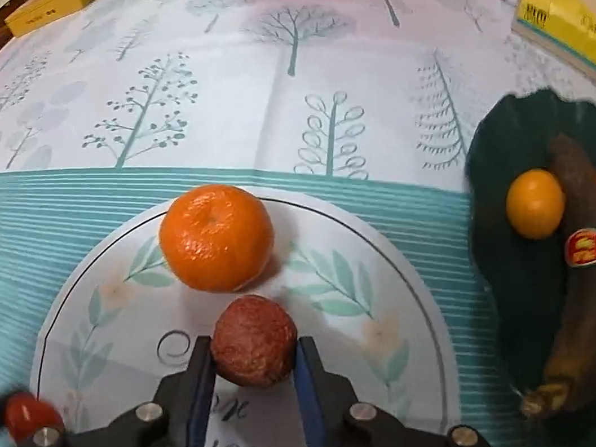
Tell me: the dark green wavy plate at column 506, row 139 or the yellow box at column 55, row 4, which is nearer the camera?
the dark green wavy plate
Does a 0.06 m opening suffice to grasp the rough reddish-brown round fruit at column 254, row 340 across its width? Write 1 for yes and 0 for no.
1
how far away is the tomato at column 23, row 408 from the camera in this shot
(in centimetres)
11 cm
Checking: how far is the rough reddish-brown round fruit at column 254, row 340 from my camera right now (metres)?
0.10 m
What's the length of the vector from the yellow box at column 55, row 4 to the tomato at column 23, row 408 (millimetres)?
576 mm
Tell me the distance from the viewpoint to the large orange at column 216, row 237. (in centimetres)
12 cm
